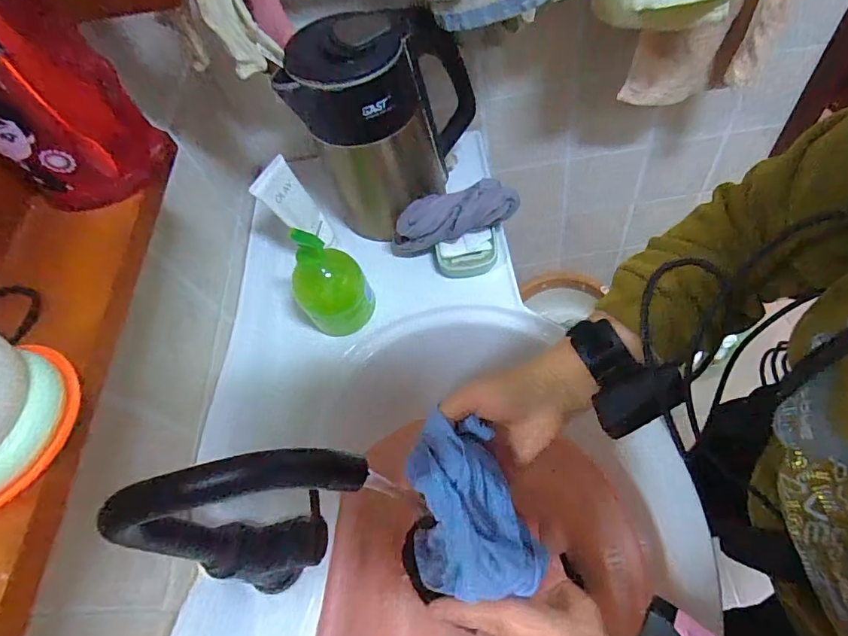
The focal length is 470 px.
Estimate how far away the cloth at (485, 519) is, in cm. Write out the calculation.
Edge pixels: (474, 417), (474, 603)
Actual span ≈ 14.7 cm
Span in pixels = 603 - 417 = 186 px
Distance = focal length * actual span / span in pixels = 470 * 14.7 / 186 = 37.1 cm
